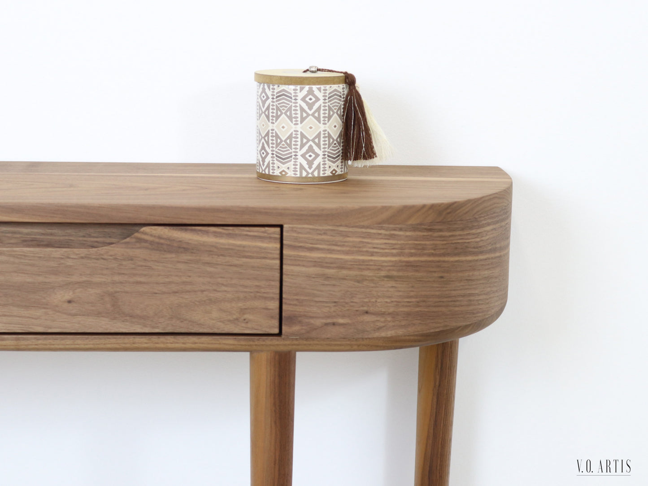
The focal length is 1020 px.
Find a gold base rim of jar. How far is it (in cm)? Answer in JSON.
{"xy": [302, 179], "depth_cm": 105.7}
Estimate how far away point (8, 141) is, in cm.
119.8
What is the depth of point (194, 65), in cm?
118.8
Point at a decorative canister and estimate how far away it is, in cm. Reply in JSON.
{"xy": [299, 126], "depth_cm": 104.5}
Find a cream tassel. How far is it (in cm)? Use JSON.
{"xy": [378, 142], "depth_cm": 108.2}
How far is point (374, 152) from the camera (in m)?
1.06
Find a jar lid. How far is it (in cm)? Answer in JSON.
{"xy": [297, 77], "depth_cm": 103.5}
